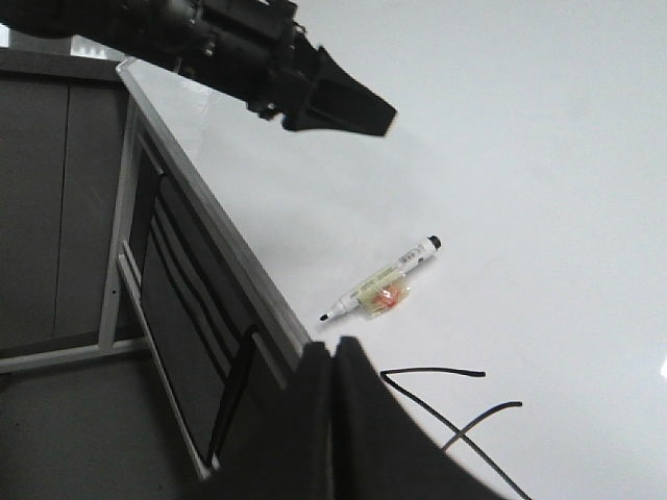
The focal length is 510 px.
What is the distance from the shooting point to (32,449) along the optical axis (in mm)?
1199

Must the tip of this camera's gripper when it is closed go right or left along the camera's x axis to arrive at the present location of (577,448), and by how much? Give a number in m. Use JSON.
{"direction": "right", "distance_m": 0.167}

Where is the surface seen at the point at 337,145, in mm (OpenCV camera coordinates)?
(-1, -113, 615)

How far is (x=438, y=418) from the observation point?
1.319 ft

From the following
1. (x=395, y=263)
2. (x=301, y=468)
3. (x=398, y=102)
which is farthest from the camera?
(x=398, y=102)

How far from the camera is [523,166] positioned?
0.50 meters

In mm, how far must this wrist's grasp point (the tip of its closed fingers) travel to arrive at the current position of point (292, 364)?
393

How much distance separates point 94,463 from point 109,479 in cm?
5.8

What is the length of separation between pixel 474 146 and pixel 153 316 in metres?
0.68

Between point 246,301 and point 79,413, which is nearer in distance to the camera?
point 246,301

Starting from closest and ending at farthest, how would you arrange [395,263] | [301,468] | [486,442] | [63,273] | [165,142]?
[301,468] → [486,442] → [395,263] → [165,142] → [63,273]

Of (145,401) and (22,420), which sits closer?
(22,420)

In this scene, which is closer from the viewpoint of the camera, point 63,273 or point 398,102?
point 398,102

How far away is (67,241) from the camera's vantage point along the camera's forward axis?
3.680ft

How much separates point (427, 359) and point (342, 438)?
0.36m

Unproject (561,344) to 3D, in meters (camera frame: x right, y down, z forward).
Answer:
(0.174, 0.082, 0.399)

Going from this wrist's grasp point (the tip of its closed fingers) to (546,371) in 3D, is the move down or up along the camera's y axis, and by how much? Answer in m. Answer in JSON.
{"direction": "down", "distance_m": 0.069}

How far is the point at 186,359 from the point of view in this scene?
0.82 metres

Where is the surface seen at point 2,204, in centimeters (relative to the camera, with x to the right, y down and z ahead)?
(-64.8, -6.7, 99.6)

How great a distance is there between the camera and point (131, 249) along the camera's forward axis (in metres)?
1.14

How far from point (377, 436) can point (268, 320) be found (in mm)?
467

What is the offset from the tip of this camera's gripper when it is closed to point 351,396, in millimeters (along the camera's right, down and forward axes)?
(2, -5, -30)

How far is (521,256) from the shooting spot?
0.45 meters

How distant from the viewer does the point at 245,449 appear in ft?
0.23

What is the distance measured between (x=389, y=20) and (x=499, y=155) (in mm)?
297

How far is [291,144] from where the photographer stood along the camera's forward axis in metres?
0.65

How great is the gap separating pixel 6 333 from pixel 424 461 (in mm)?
1391
